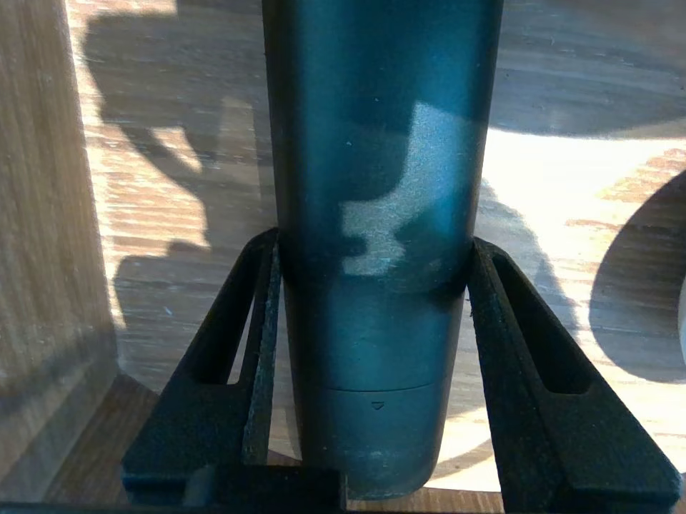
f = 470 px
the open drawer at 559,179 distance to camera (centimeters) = 12.2
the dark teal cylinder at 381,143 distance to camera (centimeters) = 9.5
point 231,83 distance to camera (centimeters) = 11.1
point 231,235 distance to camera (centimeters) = 12.8
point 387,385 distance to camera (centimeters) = 12.1
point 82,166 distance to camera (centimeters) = 11.7
